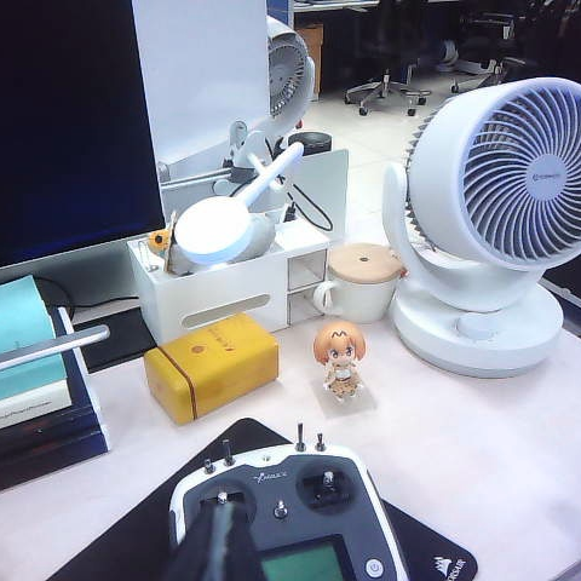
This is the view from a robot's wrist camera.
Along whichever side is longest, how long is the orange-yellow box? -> 14.8 cm
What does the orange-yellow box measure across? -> 9.1 cm
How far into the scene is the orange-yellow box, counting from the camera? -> 60.7 cm
